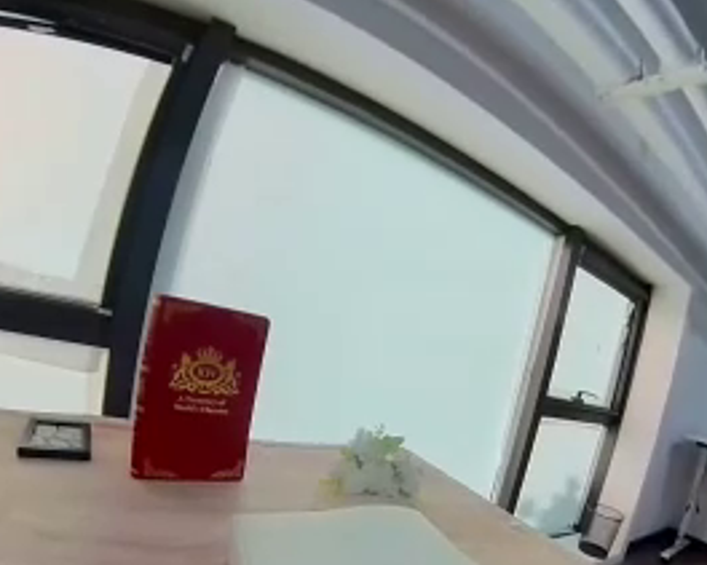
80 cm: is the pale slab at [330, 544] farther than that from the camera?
no
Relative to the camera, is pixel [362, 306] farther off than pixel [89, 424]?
yes
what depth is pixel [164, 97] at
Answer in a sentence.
The camera depth at pixel [164, 97] is 110.0 cm.
